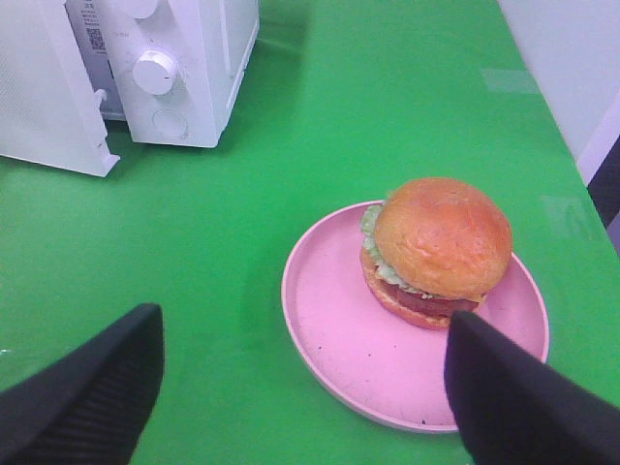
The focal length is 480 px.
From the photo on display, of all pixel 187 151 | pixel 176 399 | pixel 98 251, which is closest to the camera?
pixel 176 399

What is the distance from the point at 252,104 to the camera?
0.602 meters

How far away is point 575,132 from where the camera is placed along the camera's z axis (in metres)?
0.581

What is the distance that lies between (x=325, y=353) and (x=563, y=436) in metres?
0.320

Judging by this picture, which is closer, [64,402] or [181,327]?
[64,402]

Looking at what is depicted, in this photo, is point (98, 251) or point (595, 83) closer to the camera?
point (98, 251)

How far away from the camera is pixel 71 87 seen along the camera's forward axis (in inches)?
17.27

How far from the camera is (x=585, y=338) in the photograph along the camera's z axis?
15.86 inches

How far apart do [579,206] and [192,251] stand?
15.54 inches

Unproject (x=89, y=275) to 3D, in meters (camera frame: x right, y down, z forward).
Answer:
(-0.193, 0.054, 0.427)

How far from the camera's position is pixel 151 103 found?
1.576 feet

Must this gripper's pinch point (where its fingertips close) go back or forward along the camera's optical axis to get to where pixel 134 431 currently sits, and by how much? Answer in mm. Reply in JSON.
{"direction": "back", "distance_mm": 21}

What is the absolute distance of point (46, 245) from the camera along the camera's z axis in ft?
1.467

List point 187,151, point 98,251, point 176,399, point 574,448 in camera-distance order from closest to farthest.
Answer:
1. point 574,448
2. point 176,399
3. point 98,251
4. point 187,151

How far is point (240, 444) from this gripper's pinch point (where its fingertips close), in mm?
257

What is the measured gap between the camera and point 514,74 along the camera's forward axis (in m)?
0.670

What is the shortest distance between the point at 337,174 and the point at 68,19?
11.31 inches

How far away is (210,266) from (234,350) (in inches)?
3.36

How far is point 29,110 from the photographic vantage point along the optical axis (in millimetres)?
466

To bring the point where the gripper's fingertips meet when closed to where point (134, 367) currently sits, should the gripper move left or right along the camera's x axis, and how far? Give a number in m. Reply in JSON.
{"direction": "left", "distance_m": 0.035}

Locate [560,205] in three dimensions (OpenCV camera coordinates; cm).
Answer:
(25.9, -0.8, 50.5)

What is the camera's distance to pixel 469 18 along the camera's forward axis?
77.1 cm

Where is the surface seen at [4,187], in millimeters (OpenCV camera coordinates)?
(-309, -26, 495)

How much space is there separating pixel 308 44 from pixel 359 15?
12.4 cm

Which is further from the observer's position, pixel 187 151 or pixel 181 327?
pixel 187 151

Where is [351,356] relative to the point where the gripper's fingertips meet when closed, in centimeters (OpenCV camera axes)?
(3.2, 8.1, 26.2)

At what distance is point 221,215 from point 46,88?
0.193m
